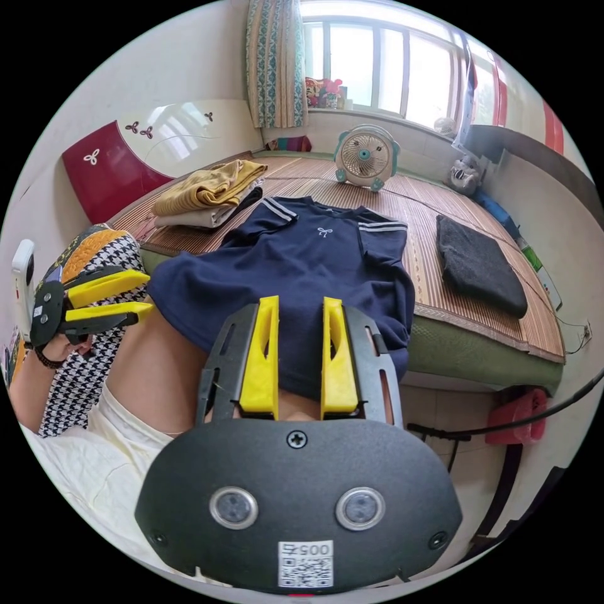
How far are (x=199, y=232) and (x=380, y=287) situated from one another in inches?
24.03

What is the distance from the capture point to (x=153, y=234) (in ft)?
1.766

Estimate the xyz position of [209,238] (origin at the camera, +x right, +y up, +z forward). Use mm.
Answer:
(-312, 220, 505)

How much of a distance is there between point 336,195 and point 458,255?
1.739 feet

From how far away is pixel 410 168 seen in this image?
124.3 cm

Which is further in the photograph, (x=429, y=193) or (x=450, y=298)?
(x=429, y=193)

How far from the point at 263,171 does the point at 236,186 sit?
0.139m

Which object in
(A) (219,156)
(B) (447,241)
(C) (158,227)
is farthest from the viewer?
(A) (219,156)

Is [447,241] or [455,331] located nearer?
[455,331]

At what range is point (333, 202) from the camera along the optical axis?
24.37 inches

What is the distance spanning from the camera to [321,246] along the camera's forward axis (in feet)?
1.500

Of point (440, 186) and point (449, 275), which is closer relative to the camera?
point (449, 275)

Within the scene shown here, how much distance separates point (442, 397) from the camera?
0.662 m

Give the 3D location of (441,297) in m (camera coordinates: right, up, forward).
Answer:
(0.331, 0.019, 0.348)

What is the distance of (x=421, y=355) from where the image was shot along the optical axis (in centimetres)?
34.3

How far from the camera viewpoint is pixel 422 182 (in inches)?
40.01

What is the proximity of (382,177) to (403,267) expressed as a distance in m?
0.613

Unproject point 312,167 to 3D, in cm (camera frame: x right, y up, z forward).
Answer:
(5.6, 95.7, 100.1)

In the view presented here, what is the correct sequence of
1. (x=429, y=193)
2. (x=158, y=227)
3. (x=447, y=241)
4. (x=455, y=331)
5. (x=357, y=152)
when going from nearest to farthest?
(x=455, y=331)
(x=447, y=241)
(x=158, y=227)
(x=357, y=152)
(x=429, y=193)

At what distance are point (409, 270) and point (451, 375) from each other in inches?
12.04

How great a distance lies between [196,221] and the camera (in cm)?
45.3

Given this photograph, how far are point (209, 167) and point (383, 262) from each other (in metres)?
1.434

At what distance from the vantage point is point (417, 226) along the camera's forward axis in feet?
1.769
